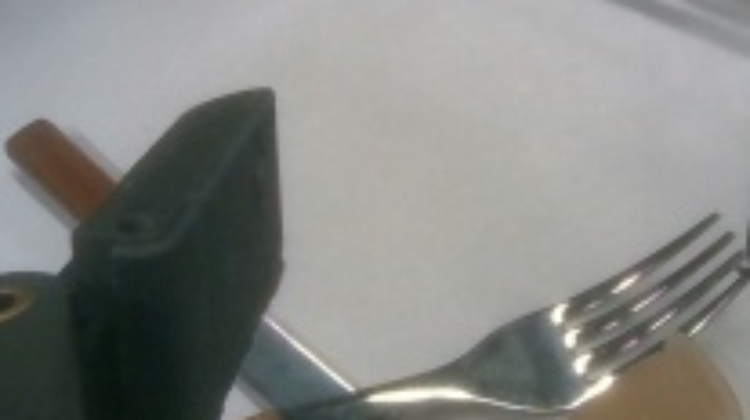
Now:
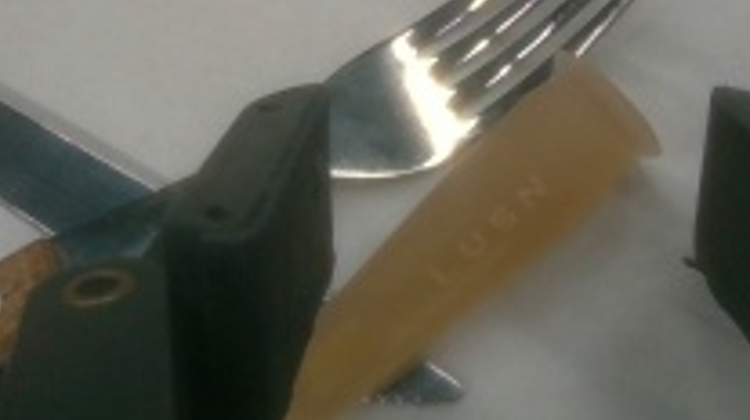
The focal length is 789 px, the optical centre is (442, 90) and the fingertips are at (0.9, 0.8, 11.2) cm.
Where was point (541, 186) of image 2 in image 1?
out of view
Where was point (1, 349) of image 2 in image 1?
out of view
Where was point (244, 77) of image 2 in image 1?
[431, 321]
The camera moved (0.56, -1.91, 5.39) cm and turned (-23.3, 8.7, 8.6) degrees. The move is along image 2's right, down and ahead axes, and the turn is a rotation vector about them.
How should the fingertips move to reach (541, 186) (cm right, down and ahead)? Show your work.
Same point in image 1: out of view, so can't triangulate
Estimated depth ≈ 10.8 cm
Right of the camera = (x − centre x) × depth ÷ focal length = (541 − 442) × 10.8 ÷ 789 = 1.4 cm
Down from the camera = (y − centre y) × depth ÷ focal length = (186 − 90) × 10.8 ÷ 789 = 1.3 cm
Offset = (right, down, depth) − fingertips = (1.4, 1.3, 10.8) − (0.9, 0.8, 11.2) = (0.5, 0.5, -0.4) cm
Between the fingers? yes
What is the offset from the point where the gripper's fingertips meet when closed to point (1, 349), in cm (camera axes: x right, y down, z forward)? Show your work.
Same point in image 1: out of view, so can't triangulate
Estimated depth ≈ 11.9 cm
Right of the camera = (x − centre x) × depth ÷ focal length = (1 − 442) × 11.9 ÷ 789 = -6.7 cm
Down from the camera = (y − centre y) × depth ÷ focal length = (349 − 90) × 11.9 ÷ 789 = 3.9 cm
Offset = (right, down, depth) − fingertips = (-6.7, 3.9, 11.9) − (0.9, 0.8, 11.2) = (-7.6, 3.1, 0.7) cm
Between the fingers? no
